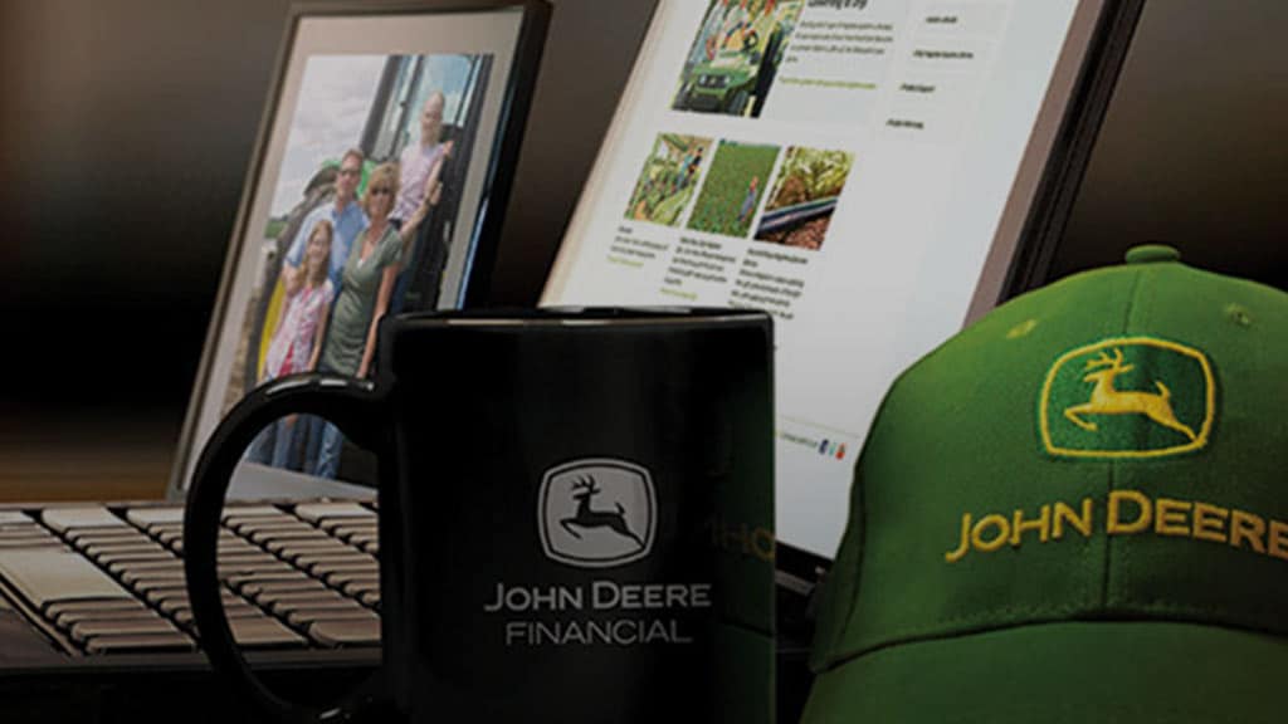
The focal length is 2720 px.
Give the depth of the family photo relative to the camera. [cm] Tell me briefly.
108.6 cm, roughly.
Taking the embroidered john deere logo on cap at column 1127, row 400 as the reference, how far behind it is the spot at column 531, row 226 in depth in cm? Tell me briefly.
About 64.0 cm.
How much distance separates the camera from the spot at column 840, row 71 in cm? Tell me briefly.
It's roughly 86.1 cm from the lens.
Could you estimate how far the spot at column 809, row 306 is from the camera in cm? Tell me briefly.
Roughly 82.8 cm from the viewpoint.
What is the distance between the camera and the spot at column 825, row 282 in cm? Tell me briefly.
Estimated at 82.5 cm.
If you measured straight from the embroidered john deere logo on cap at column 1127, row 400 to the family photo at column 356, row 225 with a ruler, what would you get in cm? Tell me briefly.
They're about 51.3 cm apart.
